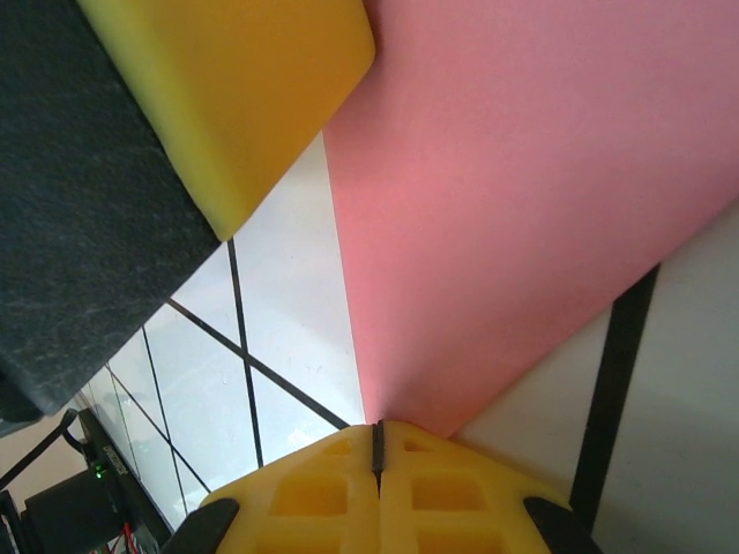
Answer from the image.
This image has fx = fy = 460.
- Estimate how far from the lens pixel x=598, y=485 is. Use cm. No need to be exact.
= 7
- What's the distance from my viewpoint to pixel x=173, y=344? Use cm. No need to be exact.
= 19
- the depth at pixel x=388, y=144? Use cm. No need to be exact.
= 8
